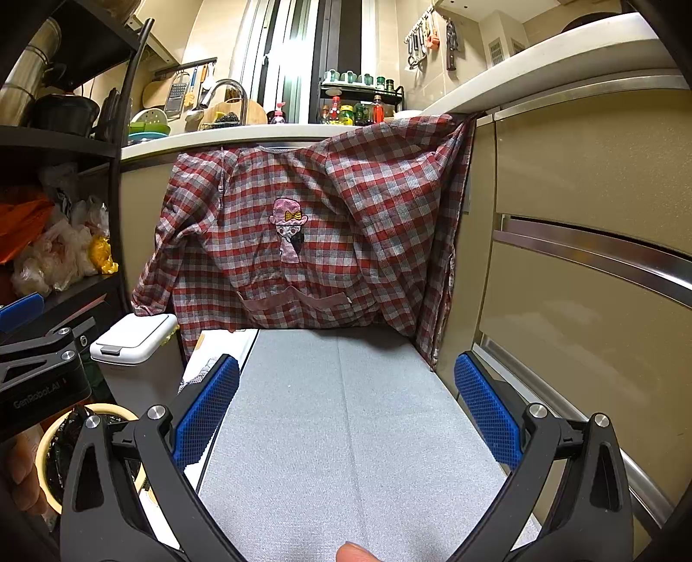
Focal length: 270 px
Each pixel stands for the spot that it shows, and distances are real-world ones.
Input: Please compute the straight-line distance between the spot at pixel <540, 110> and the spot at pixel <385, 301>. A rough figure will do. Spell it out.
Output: forty-three centimetres
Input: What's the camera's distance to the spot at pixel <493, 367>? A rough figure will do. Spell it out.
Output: thirty-two centimetres
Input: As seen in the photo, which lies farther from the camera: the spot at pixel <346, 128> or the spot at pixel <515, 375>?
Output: the spot at pixel <346, 128>
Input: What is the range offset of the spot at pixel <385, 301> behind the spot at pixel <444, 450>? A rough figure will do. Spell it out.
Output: twenty-two centimetres
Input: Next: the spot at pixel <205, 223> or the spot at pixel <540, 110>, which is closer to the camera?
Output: the spot at pixel <540, 110>
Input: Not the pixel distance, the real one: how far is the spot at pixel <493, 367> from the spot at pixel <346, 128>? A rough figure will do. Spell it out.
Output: sixty-two centimetres
